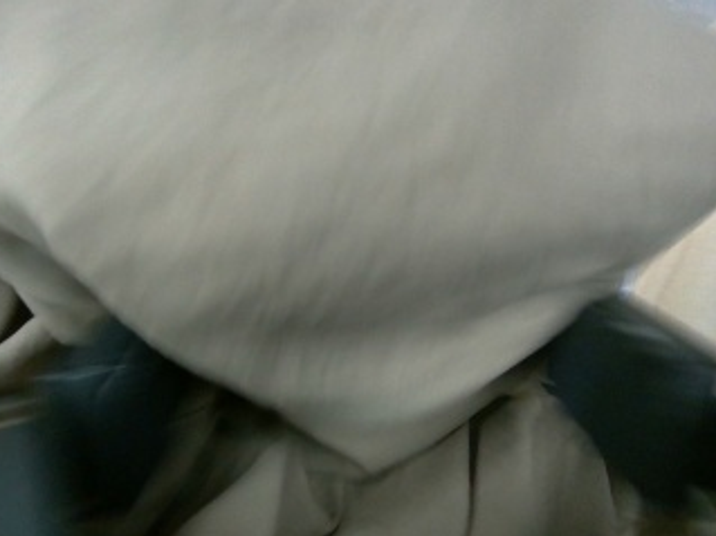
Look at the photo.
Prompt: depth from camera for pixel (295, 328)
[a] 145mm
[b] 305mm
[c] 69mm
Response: [c]

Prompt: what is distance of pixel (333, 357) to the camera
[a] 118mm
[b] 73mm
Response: [b]

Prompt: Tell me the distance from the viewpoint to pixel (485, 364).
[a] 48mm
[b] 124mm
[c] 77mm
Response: [c]

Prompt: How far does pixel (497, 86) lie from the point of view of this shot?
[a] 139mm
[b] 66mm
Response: [b]

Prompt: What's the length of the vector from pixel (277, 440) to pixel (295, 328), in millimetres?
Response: 27mm.

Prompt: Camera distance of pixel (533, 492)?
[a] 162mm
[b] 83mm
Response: [b]

